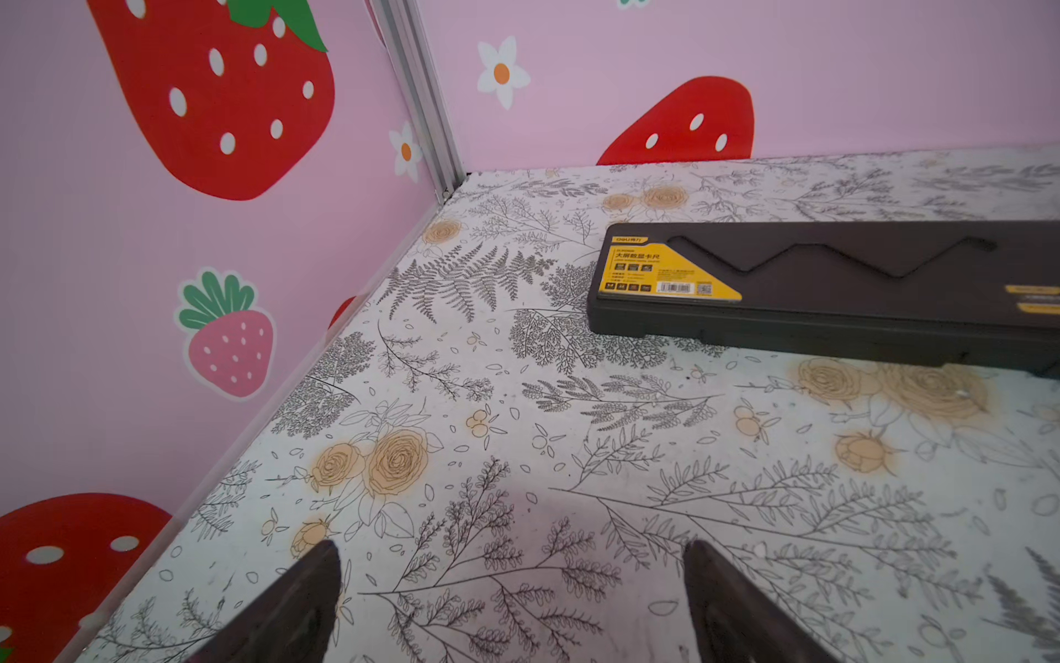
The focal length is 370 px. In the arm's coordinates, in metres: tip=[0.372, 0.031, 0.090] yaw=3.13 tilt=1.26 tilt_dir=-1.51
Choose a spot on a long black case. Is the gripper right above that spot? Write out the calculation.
Long black case: at (831, 288)
Spot straight below the gripper: (555, 630)
Error right in the picture ≈ 0.166 m
Error up in the picture ≈ 0.131 m
Picture right, in the arm's axes = (cos(yaw), sin(yaw)) = (cos(3.13), sin(3.13)) = (-1.000, 0.012)
Picture up, in the arm's axes = (-sin(yaw), cos(yaw)) = (-0.012, -1.000)
Move = error right * picture right + error up * picture up = 0.166 * (-1.000, 0.012) + 0.131 * (-0.012, -1.000) = (-0.168, -0.129) m
New position = tip + move = (0.372, 0.031) + (-0.168, -0.129) = (0.204, -0.098) m
Distance to move = sqrt((-0.168)^2 + (-0.129)^2) = 0.212 m
Lined up (within 0.02 m)? 0.212 >= 0.02, so no
